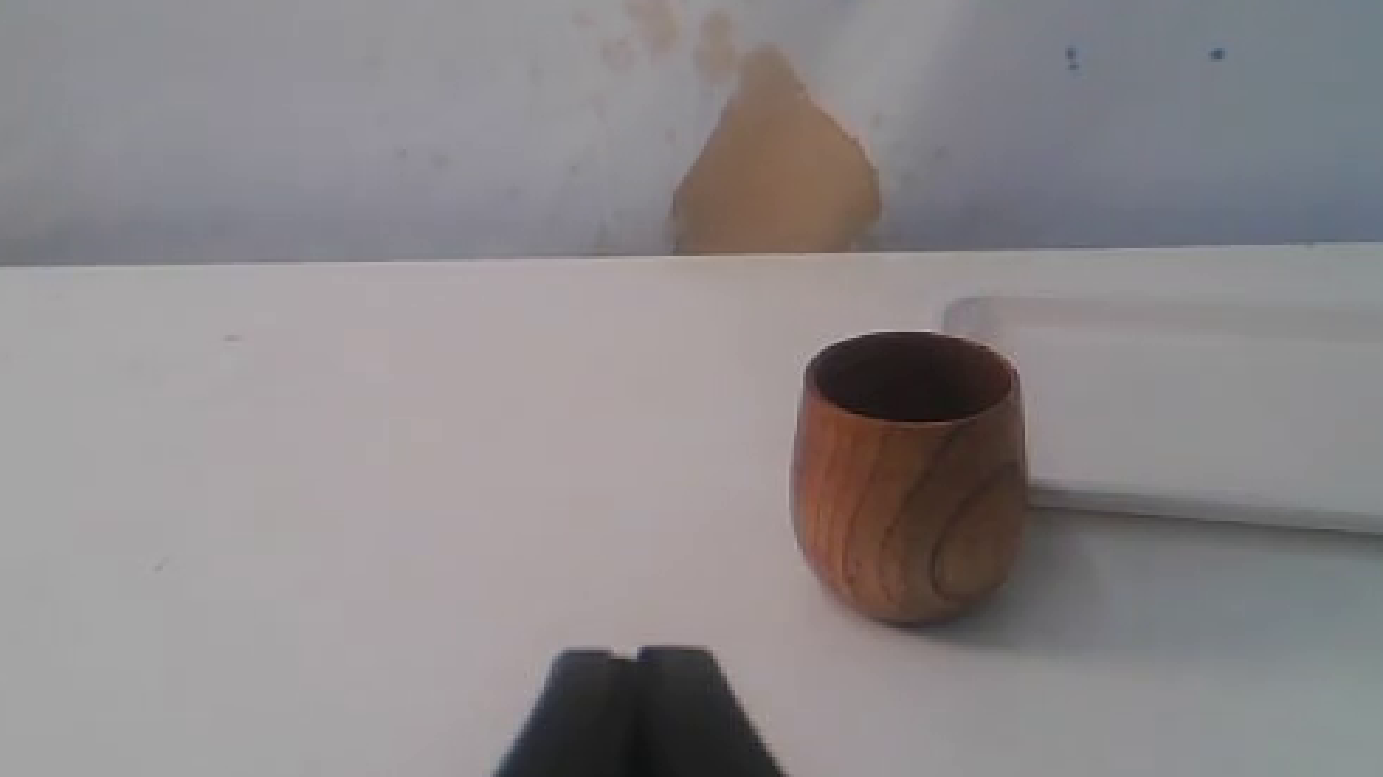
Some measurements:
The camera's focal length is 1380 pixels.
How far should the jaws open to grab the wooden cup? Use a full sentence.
For the wooden cup, the width is 2.8in.
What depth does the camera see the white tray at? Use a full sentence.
The estimated depth of the white tray from the camera is 21.9in.
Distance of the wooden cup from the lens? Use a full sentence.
The image puts the wooden cup at a depth of 15.6in.
